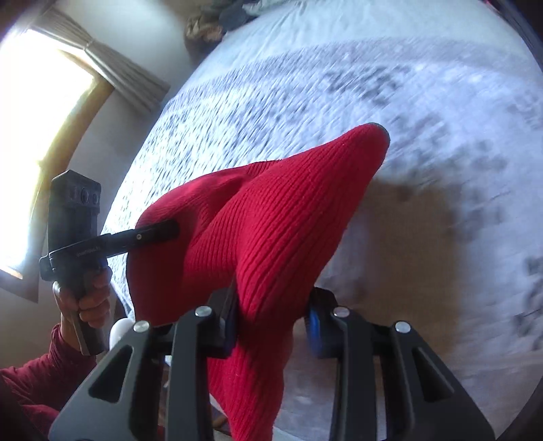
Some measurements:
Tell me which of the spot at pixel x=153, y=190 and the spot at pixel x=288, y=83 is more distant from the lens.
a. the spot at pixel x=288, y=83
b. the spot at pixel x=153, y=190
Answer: b.
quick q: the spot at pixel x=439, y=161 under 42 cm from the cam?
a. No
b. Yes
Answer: b.
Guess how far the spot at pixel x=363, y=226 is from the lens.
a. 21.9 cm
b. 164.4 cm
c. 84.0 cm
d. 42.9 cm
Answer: a.
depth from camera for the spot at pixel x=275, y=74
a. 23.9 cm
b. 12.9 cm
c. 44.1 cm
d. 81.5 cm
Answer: c.
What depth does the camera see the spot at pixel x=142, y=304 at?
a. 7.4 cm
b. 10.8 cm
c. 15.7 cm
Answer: c.
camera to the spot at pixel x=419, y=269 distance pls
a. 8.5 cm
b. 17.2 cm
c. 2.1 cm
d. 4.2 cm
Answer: b.
